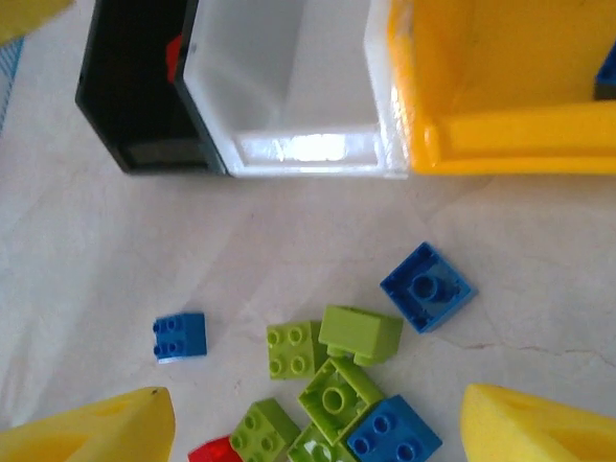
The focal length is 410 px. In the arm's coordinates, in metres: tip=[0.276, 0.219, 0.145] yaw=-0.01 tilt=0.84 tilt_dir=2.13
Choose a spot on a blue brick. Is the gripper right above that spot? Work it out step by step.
Blue brick: at (393, 441)
Spot straight below the gripper: (454, 371)
Offset right in the image ≈ -0.027 m
Offset up in the image ≈ -0.032 m
Image right, in the arm's axes = (cos(yaw), sin(yaw)) = (cos(-0.01), sin(-0.01)) = (1.000, -0.010)
Image up, in the arm's axes = (-sin(yaw), cos(yaw)) = (0.010, 1.000)
Move = offset right × image right + offset up × image up = -0.027 × (1.000, -0.010) + (-0.032) × (0.010, 1.000) = (-0.027, -0.032) m
New position = tip + move = (0.276, 0.219) + (-0.027, -0.032) = (0.249, 0.187) m
Length of the move = √((-0.027)² + (-0.032)²) = 0.042 m
Lined up (within 0.02 m)? 0.042 ≥ 0.02, so no
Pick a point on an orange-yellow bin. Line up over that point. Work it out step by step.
Orange-yellow bin: at (496, 73)
Spot straight below the gripper: (454, 371)
Offset right in the image ≈ 0.037 m
Offset up in the image ≈ 0.147 m
Image right, in the arm's axes = (cos(yaw), sin(yaw)) = (cos(-0.01), sin(-0.01)) = (1.000, -0.010)
Image up, in the arm's axes = (-sin(yaw), cos(yaw)) = (0.010, 1.000)
Move = offset right × image right + offset up × image up = 0.037 × (1.000, -0.010) + 0.147 × (0.010, 1.000) = (0.038, 0.147) m
New position = tip + move = (0.276, 0.219) + (0.038, 0.147) = (0.314, 0.366) m
Length of the move = √(0.038² + 0.147²) = 0.152 m
Lined up already (within 0.02 m)? 0.152 ≥ 0.02, so no
